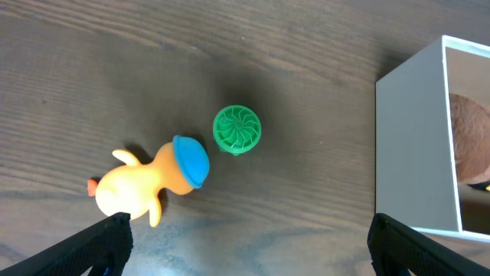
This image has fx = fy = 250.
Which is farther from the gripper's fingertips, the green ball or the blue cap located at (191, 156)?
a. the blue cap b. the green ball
b.

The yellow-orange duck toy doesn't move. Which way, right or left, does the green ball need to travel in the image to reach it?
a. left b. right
a.

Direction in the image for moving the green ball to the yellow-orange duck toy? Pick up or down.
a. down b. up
a.

